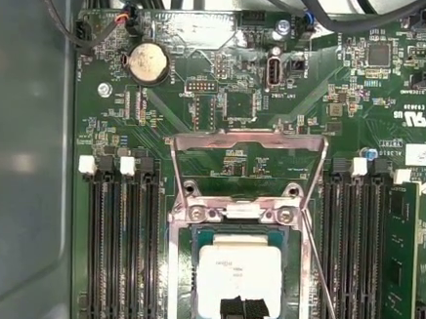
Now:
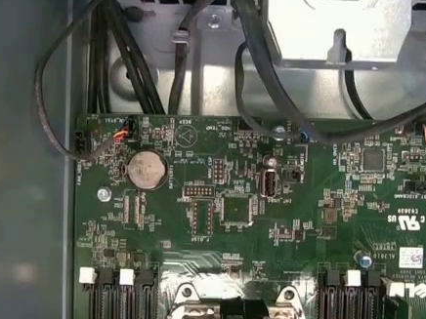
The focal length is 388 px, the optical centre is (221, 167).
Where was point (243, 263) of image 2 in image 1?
[247, 160]
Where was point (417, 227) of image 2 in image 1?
[424, 124]
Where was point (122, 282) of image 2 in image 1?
[123, 171]
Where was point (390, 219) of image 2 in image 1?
[396, 115]
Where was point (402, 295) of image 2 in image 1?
[409, 182]
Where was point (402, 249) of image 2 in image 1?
[408, 146]
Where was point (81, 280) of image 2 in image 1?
[81, 170]
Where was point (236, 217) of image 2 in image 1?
[240, 112]
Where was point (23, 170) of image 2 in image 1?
[23, 35]
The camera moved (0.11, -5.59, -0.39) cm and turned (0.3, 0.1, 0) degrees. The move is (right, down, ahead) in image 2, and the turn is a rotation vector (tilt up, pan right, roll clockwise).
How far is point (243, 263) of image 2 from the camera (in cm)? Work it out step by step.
Match in image 1: (247, 160)
Lens distortion: small
Without the rotation = (247, 160) rotated by (-0.3, -0.1, 0) degrees = (246, 162)
Parallax in y = 162 - 263 = -101 px
Pixels from centre = 162 - 167 = -5 px
Depth = (focal length · move down - pixels from centre · move ahead) / parallax = (388 · (-5.59) - (-5) · (-0.39)) / (-101) = (-2168.92 - 1.95) / (-101) = -2170.87 / (-101) = 21.5 cm
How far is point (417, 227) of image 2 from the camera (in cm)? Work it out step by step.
Match in image 1: (424, 124)
Lens distortion: small
Without the rotation = (424, 124) rotated by (-0.3, -0.1, 0) degrees = (423, 126)
Parallax in y = 126 - 227 = -101 px
Pixels from centre = 126 - 167 = -41 px
Depth = (focal length · move down - pixels from centre · move ahead) / parallax = (388 · (-5.59) - (-41) · (-0.39)) / (-101) = (-2168.92 - 15.99) / (-101) = -2184.91 / (-101) = 21.6 cm
